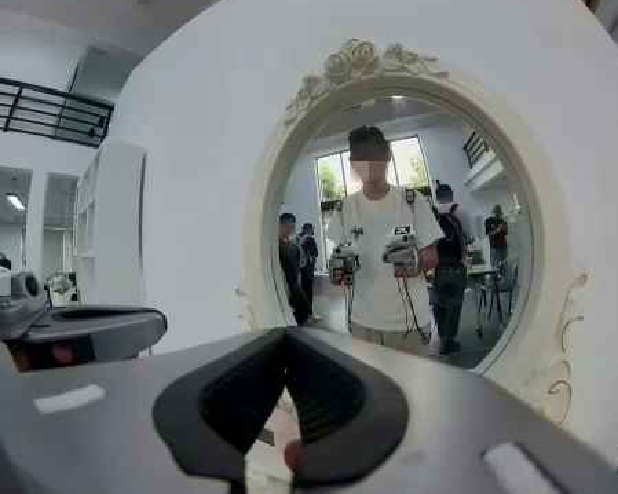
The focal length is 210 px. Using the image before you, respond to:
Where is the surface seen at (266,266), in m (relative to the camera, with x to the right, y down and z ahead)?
(-0.084, 0.039, 0.407)

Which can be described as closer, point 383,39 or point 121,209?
point 383,39

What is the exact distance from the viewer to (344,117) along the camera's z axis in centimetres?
35.1

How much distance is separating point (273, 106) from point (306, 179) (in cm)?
18.8

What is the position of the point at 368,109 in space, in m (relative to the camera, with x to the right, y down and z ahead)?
(0.116, -0.252, 0.334)

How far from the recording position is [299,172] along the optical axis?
1.311 ft

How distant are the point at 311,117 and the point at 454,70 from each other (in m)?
0.263

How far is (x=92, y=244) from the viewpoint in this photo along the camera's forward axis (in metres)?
0.762

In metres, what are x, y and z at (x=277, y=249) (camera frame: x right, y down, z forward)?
(-0.064, 0.006, 0.420)

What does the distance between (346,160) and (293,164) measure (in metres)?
0.106

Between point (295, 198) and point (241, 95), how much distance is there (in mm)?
332

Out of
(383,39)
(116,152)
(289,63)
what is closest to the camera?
(383,39)

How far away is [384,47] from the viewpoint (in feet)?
0.847

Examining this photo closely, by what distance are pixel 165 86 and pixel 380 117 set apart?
1.222m

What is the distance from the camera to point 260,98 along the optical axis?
407 millimetres

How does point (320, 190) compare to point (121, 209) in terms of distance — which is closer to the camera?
point (320, 190)

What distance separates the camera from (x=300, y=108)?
0.342m

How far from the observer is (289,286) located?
0.426 meters

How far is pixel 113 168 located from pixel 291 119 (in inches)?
45.41

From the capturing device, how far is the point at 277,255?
0.421 metres

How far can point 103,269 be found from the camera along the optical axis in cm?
79.1

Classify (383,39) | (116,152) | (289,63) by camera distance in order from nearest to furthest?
(383,39)
(289,63)
(116,152)
